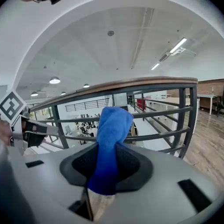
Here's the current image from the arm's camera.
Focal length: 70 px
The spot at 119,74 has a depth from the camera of 568.0 cm.
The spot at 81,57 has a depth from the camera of 295.6 cm.
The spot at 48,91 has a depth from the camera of 394.0 cm.
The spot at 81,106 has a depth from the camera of 716.1 cm.
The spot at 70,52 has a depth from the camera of 227.6 cm.
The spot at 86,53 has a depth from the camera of 276.9 cm.
